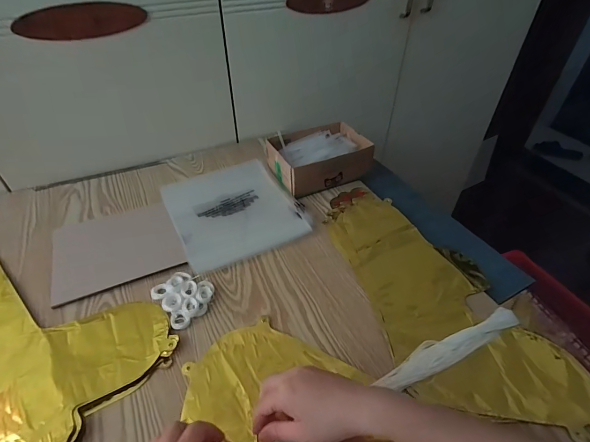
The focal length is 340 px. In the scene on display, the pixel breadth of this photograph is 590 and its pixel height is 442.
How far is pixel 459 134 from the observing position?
4.246 ft

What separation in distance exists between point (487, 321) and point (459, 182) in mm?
1065

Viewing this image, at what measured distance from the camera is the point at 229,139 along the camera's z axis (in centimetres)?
80.7

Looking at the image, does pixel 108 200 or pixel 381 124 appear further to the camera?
pixel 381 124

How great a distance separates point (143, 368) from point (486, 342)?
428 millimetres

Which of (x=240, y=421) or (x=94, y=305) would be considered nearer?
(x=240, y=421)

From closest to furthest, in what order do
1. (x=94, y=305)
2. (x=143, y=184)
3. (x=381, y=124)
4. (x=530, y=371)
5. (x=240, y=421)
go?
1. (x=240, y=421)
2. (x=530, y=371)
3. (x=94, y=305)
4. (x=143, y=184)
5. (x=381, y=124)

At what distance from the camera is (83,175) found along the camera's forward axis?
0.72m

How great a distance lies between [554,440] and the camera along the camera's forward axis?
0.36m

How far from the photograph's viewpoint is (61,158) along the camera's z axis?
687 millimetres

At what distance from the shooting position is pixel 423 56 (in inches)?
47.65

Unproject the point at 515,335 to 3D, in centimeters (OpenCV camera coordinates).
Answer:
(29.0, 15.1, 44.8)

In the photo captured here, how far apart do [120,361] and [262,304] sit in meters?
0.19

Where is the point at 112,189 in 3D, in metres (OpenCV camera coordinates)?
(-0.363, -0.063, 0.676)

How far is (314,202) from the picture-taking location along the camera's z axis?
65.1 centimetres

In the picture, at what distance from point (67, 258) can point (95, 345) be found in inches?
7.30

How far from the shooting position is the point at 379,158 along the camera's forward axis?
1092mm

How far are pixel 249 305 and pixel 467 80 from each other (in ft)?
3.71

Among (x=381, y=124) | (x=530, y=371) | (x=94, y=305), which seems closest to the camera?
(x=530, y=371)

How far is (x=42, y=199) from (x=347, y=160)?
0.59 metres

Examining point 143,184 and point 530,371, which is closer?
point 530,371

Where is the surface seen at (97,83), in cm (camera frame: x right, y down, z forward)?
(-38.7, -26.9, 66.5)

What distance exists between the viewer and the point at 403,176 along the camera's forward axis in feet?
4.88
